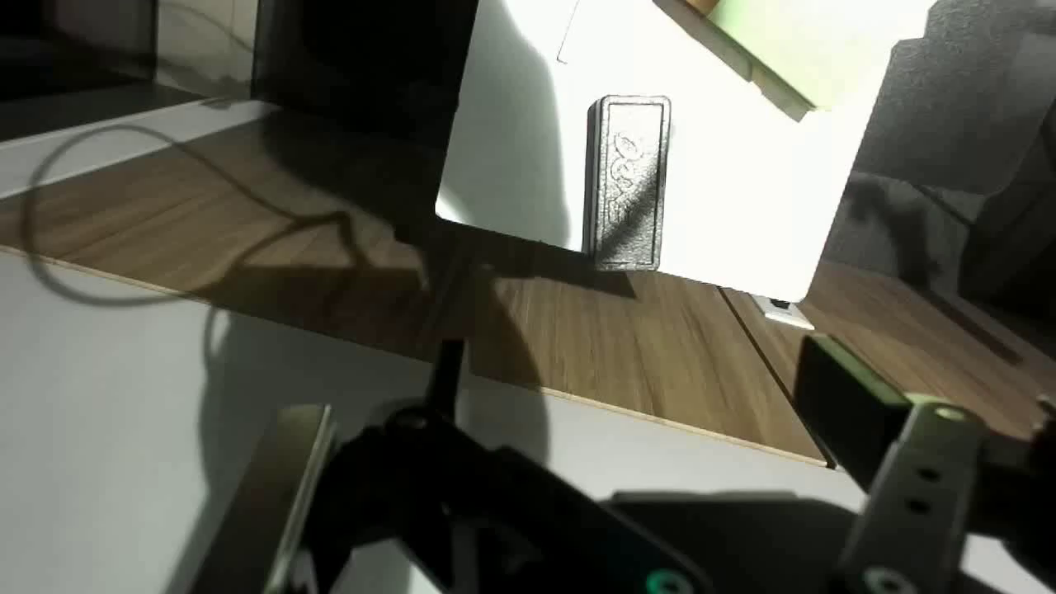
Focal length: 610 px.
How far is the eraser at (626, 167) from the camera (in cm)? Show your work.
True size ≈ 13.0 cm
Opposite edges: (622, 270), (630, 95)
Apparent size = √((630 - 622)² + (270 - 95)²) = 175 px
Depth = focal length · true size / apparent size = 610 · 13.0 / 175 = 45.3 cm
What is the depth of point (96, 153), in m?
0.863
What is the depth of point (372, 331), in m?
0.626
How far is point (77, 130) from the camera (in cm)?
92.6
